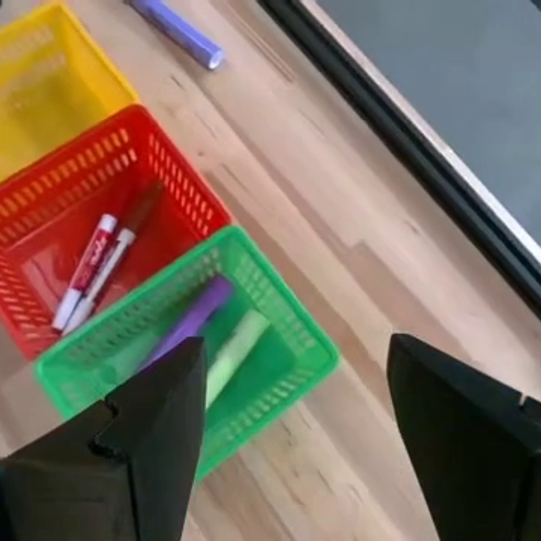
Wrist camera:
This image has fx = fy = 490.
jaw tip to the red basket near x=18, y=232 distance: 30.7 cm
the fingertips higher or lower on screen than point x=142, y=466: higher
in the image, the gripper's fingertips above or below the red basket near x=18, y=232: below
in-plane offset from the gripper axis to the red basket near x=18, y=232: left 18.3 cm / down 4.2 cm
